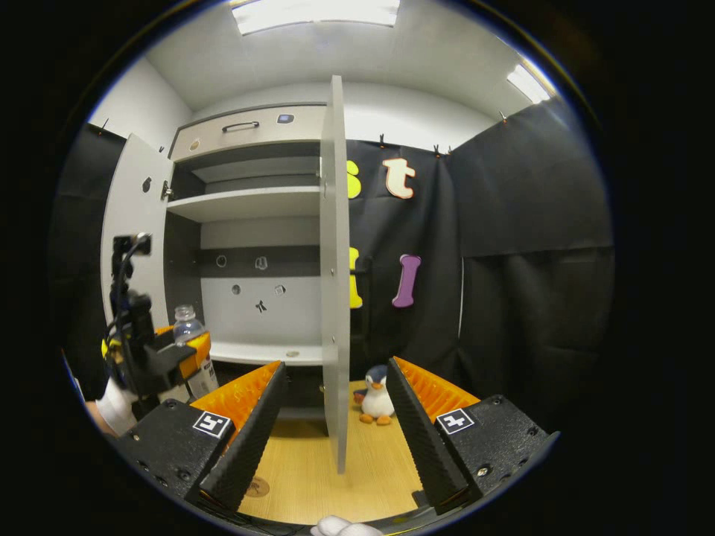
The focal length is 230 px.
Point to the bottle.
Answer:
(188, 327)

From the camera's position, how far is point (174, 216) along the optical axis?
1.628 feet

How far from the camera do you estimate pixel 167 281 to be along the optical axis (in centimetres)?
47.5

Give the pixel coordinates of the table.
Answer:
(374,476)

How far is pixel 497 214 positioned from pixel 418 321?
76.8cm

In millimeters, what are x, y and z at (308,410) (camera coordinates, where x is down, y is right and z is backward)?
(445, -122, -491)

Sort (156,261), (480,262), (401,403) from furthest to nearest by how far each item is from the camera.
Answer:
(480,262)
(156,261)
(401,403)

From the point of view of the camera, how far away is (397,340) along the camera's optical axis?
44.17 inches

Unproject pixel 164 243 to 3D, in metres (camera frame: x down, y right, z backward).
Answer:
(-0.099, -0.543, -0.455)

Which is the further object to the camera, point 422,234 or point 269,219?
point 422,234

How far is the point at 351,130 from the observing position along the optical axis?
3.331 feet

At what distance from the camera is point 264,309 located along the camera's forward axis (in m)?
0.721

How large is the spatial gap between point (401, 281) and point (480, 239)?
50.1 cm

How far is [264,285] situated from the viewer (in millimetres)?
721

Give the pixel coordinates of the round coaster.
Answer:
[258,487]

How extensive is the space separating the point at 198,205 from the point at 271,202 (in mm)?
207

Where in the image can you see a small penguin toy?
(377, 399)

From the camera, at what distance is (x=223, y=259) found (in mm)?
691

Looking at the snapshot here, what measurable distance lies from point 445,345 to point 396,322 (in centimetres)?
39.1

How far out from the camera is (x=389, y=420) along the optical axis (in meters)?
0.533
